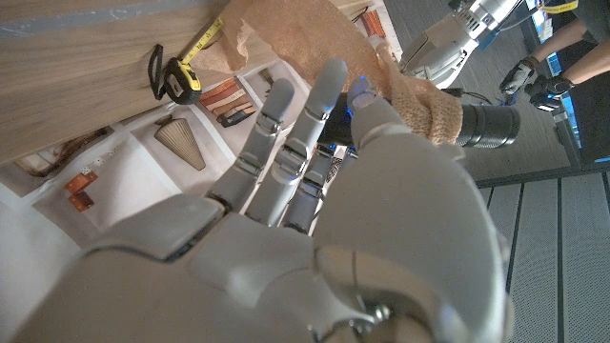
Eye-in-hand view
> Should the operator aim the camera further left or right to push the black cylinder @ (490, 122) out of the frame sooner?
left
> To push the black cylinder @ (490, 122) away from the measuring tape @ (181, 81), which side of the black cylinder @ (490, 122) does my hand go on, right or left, from the camera's view?
left
> Which side edge of the image, right or left, would the measuring tape reach if pushed sideways along the longest route out?
right
